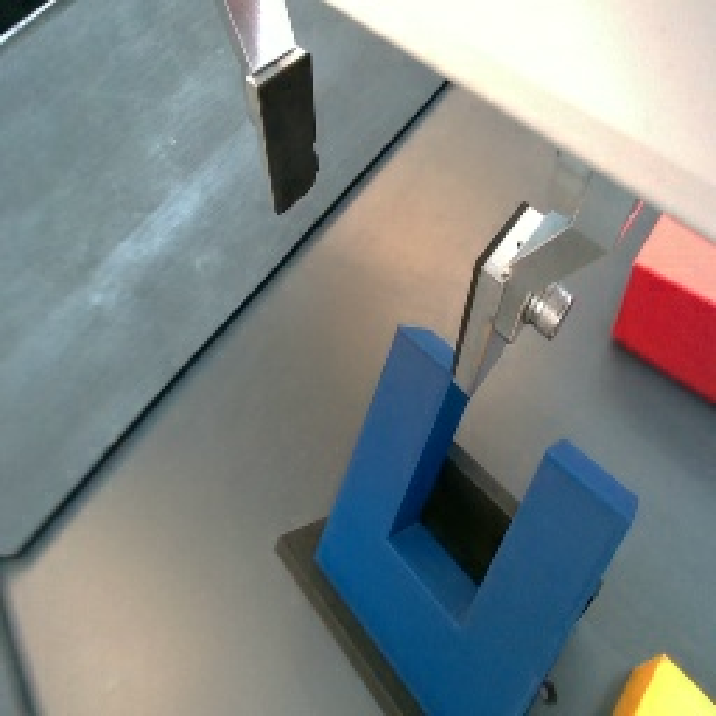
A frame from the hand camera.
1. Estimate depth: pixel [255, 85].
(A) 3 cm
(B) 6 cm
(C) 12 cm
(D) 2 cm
(C) 12 cm
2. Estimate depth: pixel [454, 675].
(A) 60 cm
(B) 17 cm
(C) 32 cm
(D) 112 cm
(B) 17 cm
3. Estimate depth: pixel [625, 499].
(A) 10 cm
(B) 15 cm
(B) 15 cm
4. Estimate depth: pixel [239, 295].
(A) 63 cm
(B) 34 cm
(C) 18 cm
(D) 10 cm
(B) 34 cm
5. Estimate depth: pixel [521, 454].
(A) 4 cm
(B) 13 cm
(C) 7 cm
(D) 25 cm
(D) 25 cm
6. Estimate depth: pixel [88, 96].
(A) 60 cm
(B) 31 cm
(B) 31 cm
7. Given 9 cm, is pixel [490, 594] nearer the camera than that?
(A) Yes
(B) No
(B) No
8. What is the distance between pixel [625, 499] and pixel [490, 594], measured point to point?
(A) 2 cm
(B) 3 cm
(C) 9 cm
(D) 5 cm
(D) 5 cm
